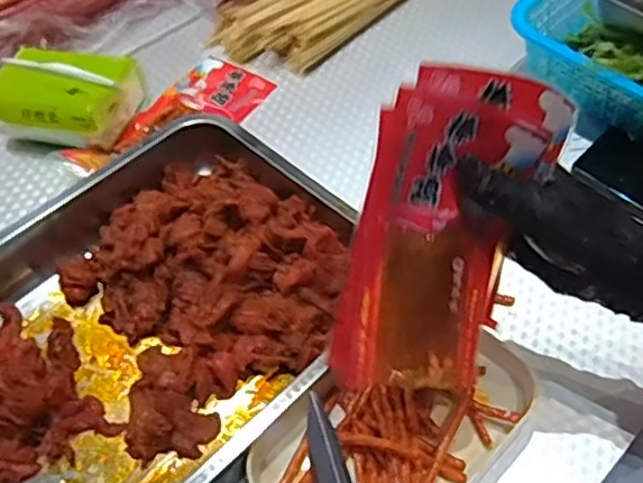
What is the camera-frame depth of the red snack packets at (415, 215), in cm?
38.1
